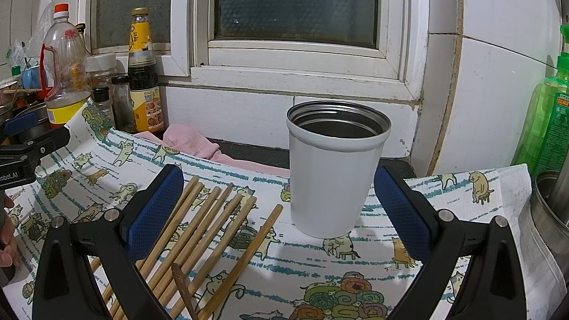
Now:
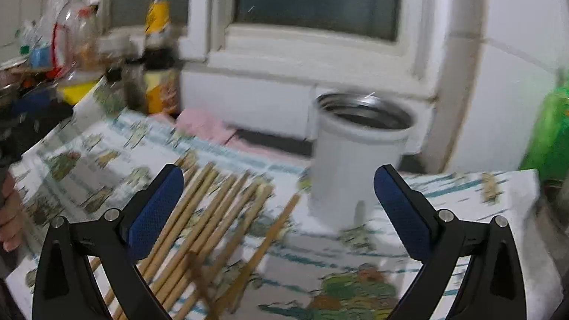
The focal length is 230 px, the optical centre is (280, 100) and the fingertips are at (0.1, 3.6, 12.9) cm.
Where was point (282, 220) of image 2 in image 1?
[265, 230]
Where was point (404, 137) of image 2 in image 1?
[379, 142]
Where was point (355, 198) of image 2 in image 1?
[337, 207]
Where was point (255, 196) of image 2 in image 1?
[239, 208]
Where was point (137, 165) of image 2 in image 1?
[125, 181]
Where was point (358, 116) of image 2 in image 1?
[335, 124]
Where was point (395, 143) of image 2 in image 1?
[369, 149]
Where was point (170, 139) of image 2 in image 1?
[156, 155]
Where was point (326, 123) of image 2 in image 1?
[296, 134]
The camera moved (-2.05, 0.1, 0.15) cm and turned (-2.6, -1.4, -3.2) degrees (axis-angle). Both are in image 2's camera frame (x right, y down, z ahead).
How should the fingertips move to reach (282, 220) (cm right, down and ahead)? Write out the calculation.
Same point in image 1: (265, 230)
Lens distortion: too large to triangulate
Estimated depth ≈ 22.3 cm
Right of the camera ≈ 0.2 cm
Down from the camera ≈ 12.9 cm
From the fingertips = (right, down, depth) − fingertips = (0.2, 12.9, 22.3) − (0.1, 3.6, 12.9) = (0.1, 9.3, 9.4) cm
Between the fingers? no
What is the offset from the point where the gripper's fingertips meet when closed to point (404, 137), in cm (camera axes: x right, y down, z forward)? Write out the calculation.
Same point in image 1: (379, 142)
Lens distortion: too large to triangulate
Estimated depth ≈ 16.1 cm
Right of the camera ≈ 9.8 cm
Down from the camera ≈ 2.9 cm
From the fingertips = (right, down, depth) − fingertips = (9.8, 2.9, 16.1) − (0.1, 3.6, 12.9) = (9.7, -0.7, 3.2) cm
Between the fingers? no
